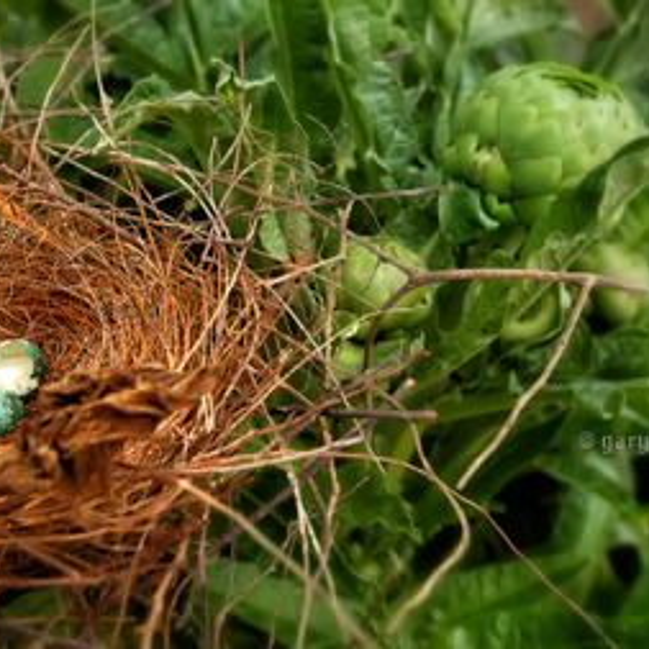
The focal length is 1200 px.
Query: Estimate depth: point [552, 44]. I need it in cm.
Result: Roughly 65.8 centimeters from the viewpoint.
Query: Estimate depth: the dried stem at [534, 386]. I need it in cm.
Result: Roughly 42.6 centimeters from the viewpoint.
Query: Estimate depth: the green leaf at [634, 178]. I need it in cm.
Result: Roughly 48.1 centimeters from the viewpoint.
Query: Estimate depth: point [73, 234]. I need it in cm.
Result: Roughly 52.9 centimeters from the viewpoint.
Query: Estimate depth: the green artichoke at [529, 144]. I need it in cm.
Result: Roughly 50.4 centimeters from the viewpoint.
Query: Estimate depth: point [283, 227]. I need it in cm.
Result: Roughly 51.6 centimeters from the viewpoint.
